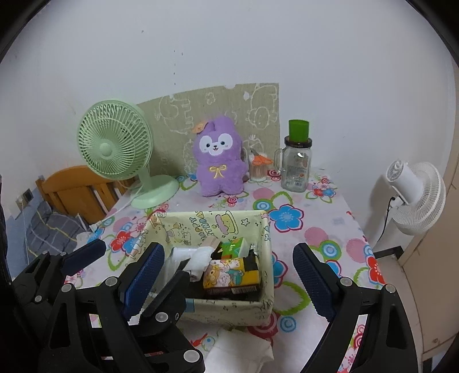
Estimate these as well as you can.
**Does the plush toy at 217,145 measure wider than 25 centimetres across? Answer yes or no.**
No.

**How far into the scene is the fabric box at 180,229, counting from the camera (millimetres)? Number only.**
305

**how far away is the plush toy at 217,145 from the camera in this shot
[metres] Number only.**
0.456

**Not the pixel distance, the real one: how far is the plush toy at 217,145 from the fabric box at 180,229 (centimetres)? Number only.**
25.3

